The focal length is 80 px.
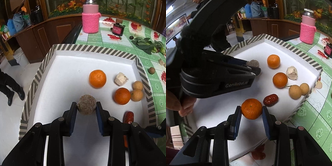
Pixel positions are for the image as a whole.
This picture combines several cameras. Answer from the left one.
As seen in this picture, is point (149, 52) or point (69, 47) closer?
point (69, 47)

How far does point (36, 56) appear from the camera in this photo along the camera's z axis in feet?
4.02

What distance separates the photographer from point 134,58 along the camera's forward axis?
171 mm

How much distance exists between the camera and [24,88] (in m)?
1.05

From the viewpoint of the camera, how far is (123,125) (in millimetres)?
68

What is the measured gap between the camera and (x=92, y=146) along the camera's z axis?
3.82 inches

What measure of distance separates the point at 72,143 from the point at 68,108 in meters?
0.06

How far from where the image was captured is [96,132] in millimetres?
111

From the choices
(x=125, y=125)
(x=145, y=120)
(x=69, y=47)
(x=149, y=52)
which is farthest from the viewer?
(x=149, y=52)

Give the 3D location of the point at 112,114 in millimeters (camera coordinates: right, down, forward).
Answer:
(52, 56, 126)

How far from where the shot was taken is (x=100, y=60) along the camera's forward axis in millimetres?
193

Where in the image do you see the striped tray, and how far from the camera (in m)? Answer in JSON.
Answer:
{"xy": [94, 49], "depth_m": 0.172}

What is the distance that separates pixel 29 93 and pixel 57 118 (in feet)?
0.22

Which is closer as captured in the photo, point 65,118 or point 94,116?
point 65,118

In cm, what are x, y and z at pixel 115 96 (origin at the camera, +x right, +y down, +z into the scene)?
(5.6, 2.3, 12.6)

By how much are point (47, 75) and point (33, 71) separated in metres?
1.36

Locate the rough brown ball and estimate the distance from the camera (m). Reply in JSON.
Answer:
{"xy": [86, 106], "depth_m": 0.107}

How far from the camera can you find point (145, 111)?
11.6 centimetres

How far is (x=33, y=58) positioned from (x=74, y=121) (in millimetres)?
1573
